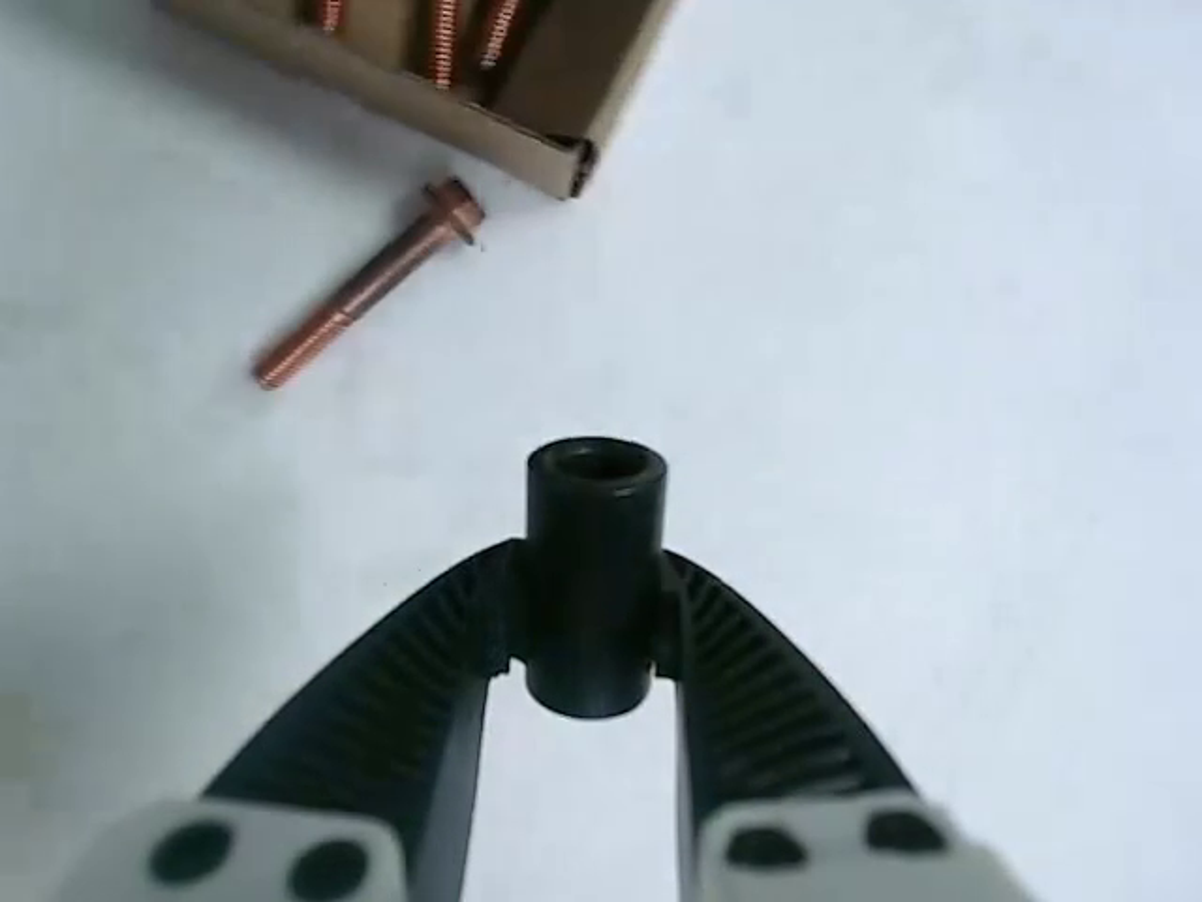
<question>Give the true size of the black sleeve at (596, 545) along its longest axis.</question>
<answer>0.043 metres or so.</answer>
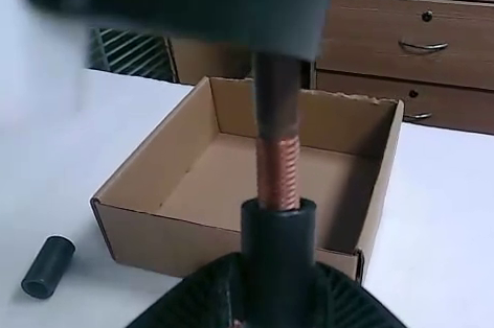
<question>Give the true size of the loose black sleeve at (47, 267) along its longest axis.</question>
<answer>0.038 metres or so.</answer>
